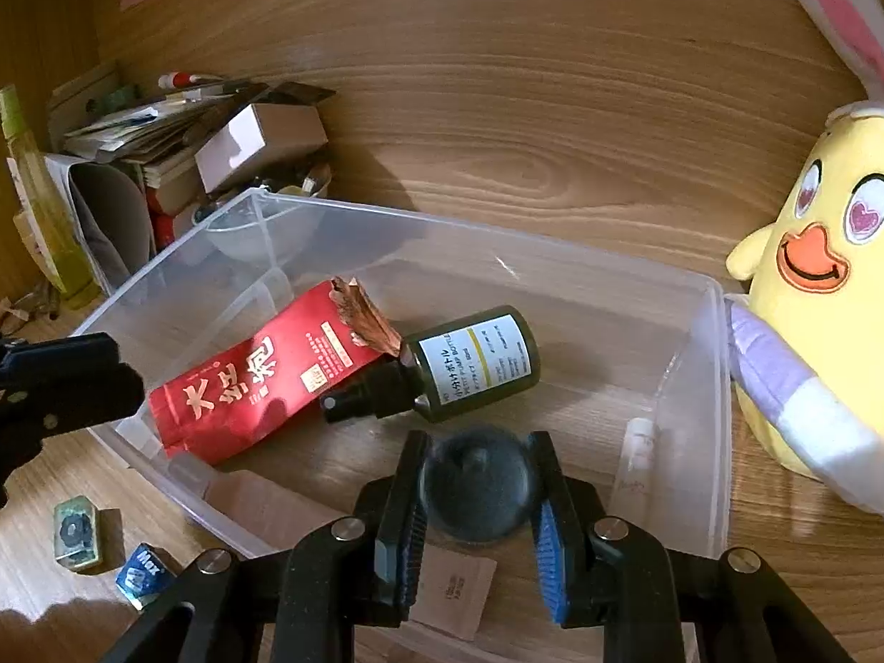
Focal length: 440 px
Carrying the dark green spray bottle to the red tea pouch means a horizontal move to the left in the frame.
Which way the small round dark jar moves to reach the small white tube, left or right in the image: right.
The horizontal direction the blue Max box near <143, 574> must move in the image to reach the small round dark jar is right.
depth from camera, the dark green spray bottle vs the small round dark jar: farther
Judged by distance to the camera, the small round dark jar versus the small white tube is closer.
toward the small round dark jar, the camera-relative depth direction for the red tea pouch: closer
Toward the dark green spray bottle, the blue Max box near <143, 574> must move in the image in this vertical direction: up.
